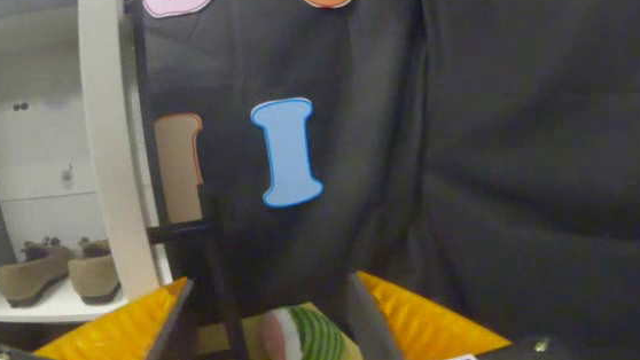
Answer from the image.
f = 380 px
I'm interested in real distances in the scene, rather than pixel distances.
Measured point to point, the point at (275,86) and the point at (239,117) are 14 cm apart.
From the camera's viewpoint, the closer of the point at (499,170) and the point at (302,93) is the point at (499,170).
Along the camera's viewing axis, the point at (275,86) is 98 cm out.
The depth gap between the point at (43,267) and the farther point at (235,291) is 60 cm.
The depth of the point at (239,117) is 99 cm.
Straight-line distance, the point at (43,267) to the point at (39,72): 44 cm.
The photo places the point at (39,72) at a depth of 57 cm.
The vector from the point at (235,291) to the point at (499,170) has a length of 84 cm.
